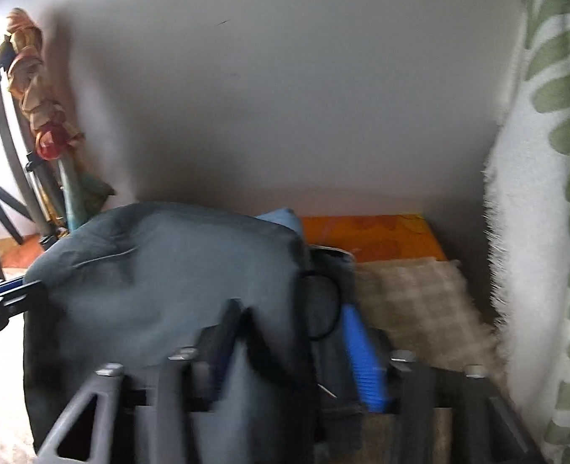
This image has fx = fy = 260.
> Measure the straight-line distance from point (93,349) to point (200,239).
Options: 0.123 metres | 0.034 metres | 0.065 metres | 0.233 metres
0.123 metres
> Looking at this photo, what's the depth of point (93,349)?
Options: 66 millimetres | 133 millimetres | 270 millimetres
133 millimetres
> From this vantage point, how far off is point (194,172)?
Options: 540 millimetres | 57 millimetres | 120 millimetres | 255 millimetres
255 millimetres
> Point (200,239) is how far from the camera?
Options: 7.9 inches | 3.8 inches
7.9 inches
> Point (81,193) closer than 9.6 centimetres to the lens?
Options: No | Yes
No
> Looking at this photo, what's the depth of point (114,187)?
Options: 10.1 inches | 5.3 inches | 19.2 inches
10.1 inches
